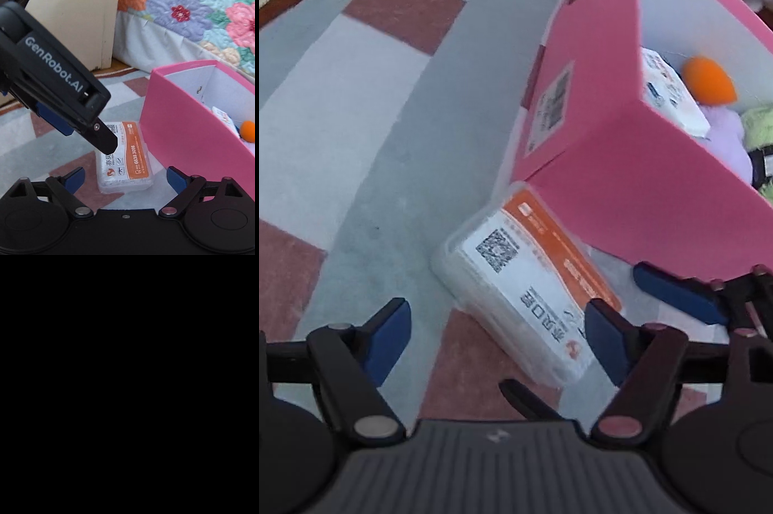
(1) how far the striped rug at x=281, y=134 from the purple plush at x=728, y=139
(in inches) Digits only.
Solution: 12.7
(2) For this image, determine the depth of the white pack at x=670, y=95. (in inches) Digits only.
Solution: 10.1
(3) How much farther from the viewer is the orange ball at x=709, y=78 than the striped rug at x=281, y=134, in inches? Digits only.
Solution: 4.9
